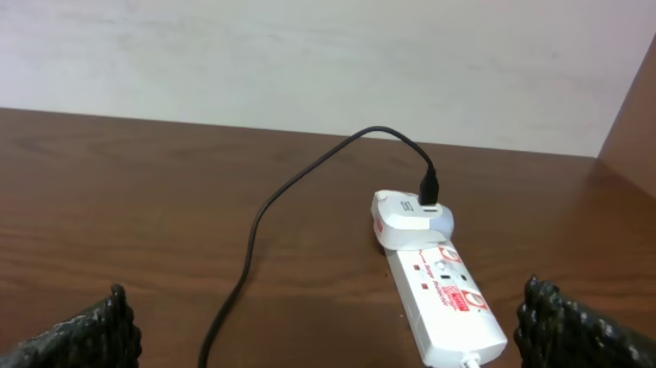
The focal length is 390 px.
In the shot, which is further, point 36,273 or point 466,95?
point 466,95

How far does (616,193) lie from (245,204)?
0.522m

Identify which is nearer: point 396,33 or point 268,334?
point 268,334

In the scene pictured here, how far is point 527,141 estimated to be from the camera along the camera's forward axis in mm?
662

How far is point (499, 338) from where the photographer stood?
0.919 ft

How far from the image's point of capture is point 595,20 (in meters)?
0.570

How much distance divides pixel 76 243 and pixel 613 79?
76.3 centimetres

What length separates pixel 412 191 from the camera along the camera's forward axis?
494 mm

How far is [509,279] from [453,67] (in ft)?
1.130

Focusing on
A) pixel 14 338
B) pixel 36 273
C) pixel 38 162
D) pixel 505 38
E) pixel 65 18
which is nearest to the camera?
pixel 14 338

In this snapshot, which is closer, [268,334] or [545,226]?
[268,334]

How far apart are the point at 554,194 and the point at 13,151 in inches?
27.52

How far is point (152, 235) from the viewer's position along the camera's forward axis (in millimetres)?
362

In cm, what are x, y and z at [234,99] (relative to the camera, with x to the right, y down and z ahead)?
(-14.2, -12.8, 58.4)

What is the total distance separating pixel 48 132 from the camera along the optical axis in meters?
0.513

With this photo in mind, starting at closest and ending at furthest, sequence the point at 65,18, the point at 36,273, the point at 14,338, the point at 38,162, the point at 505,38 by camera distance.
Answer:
the point at 14,338, the point at 36,273, the point at 38,162, the point at 65,18, the point at 505,38

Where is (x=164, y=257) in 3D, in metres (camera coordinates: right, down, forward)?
(-0.145, 0.065, 0.337)

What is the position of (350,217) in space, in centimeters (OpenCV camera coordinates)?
(2.4, 3.7, 42.7)

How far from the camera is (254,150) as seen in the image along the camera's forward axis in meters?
0.540

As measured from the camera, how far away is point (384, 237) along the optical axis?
1.147 feet

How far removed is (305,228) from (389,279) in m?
0.102

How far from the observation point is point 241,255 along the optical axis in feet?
1.156

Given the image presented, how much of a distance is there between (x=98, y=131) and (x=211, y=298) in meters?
0.364
